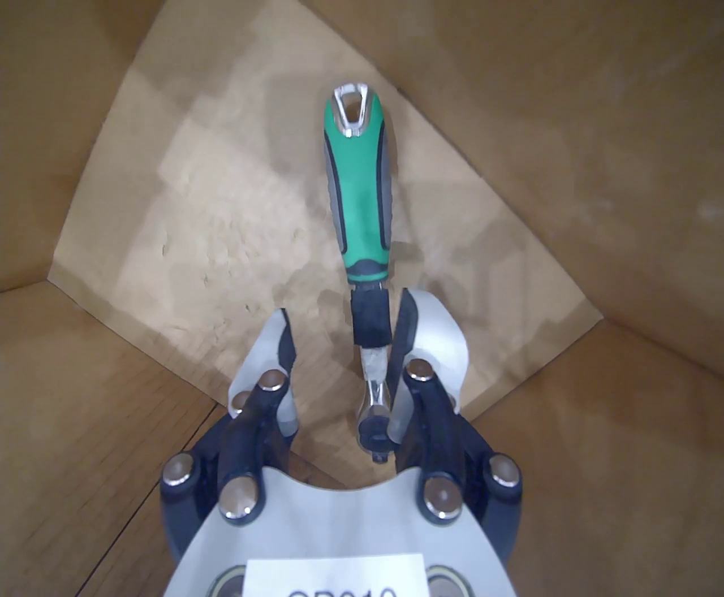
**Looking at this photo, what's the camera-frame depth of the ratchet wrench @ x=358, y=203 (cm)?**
Estimated at 12.0 cm.

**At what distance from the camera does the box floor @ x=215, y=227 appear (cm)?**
15.3 cm, roughly.

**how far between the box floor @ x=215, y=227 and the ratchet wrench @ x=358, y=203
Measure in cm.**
My estimate is 8.6 cm.

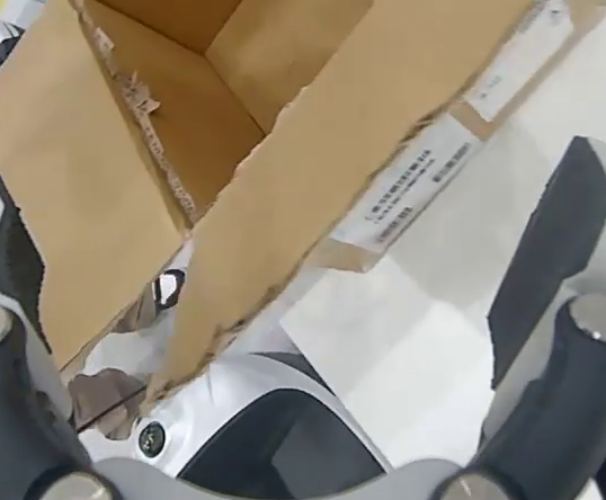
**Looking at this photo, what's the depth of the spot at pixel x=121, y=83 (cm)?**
Estimated at 34.1 cm.

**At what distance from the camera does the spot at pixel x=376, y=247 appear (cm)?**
36.6 cm, roughly.

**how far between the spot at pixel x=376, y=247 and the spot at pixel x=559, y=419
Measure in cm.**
My estimate is 29.6 cm.

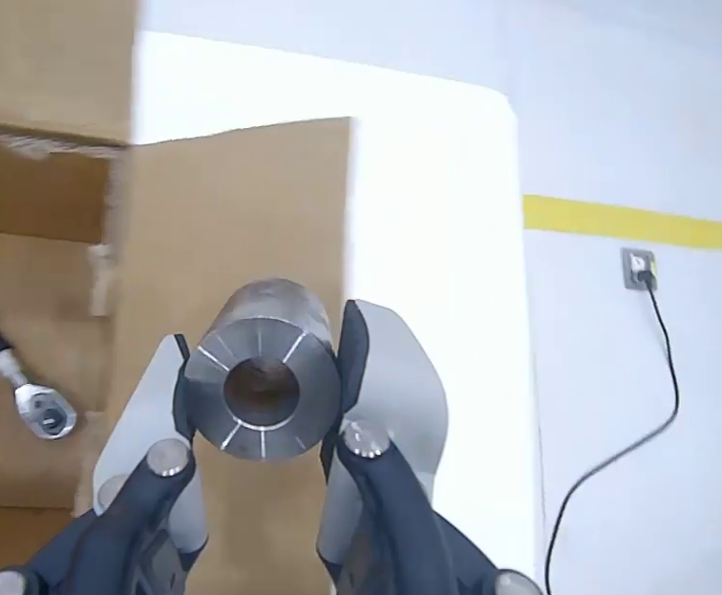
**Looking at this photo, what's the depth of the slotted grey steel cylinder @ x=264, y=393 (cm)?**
Estimated at 10.9 cm.

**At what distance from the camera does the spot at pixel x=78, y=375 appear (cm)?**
33.1 cm, roughly.

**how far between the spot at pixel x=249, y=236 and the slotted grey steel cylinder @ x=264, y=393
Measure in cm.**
My estimate is 13.4 cm.

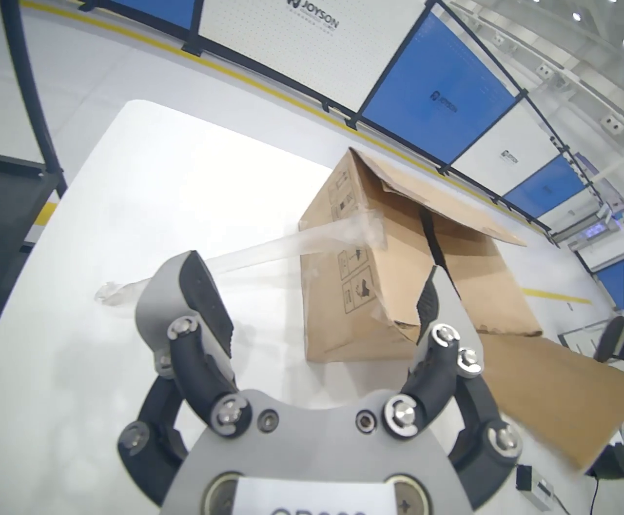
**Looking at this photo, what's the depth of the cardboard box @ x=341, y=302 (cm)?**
Estimated at 25.1 cm.

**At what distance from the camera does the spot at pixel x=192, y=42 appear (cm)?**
167.8 cm, roughly.

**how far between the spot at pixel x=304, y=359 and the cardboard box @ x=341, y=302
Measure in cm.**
My estimate is 10.5 cm.

